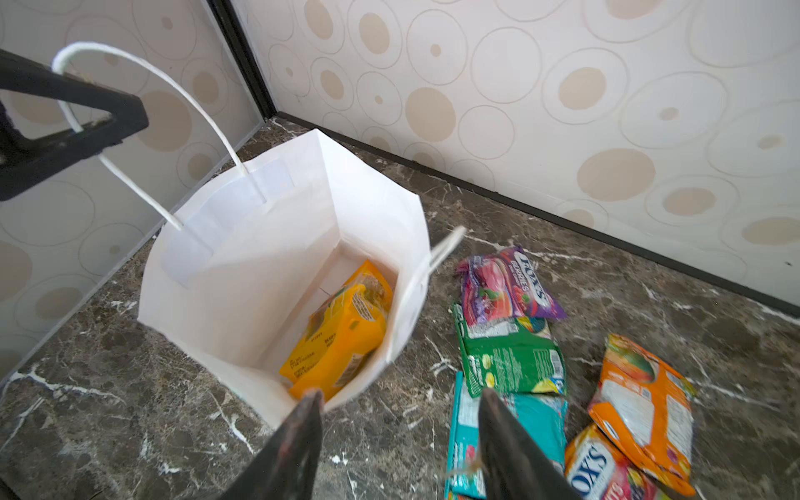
If you cut out the green packet located at (512, 360) and the barcode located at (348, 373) and pasted them in a row reversing their left-to-right order, which would be leftmost, the green packet located at (512, 360) or the barcode?

The green packet

If the orange packet located at (640, 407) were slid straight toward the barcode, would it move right or left across the image?

Left

